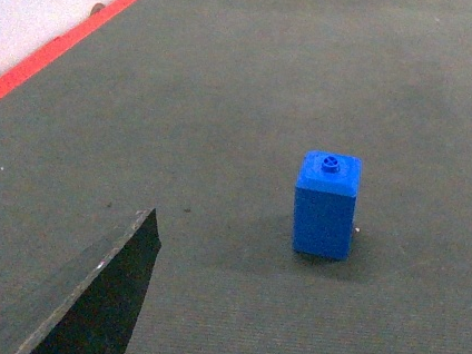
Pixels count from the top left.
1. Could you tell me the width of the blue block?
That'd be about 46 millimeters.
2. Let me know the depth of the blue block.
Roughly 331 millimeters from the viewpoint.
